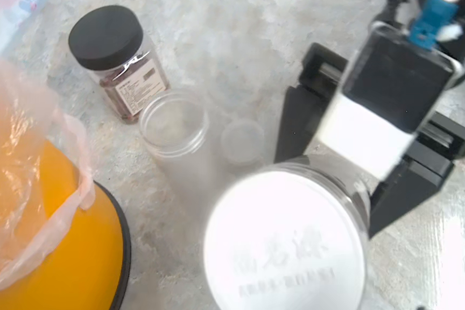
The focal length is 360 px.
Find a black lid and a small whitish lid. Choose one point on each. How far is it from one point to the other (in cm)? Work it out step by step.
Black lid: at (105, 37), depth ≈ 41.8 cm
Small whitish lid: at (284, 249), depth ≈ 13.4 cm
Difference in the image plane ≈ 22.2 cm
Depth difference = 41.8 − 13.4 = 28.4 cm
Straight-line distance = √(difference in the image plane² + depth difference²) = √(22.2² + 28.4²) = 36.0 cm
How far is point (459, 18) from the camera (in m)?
0.134
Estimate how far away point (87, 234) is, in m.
0.317
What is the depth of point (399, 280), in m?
0.356
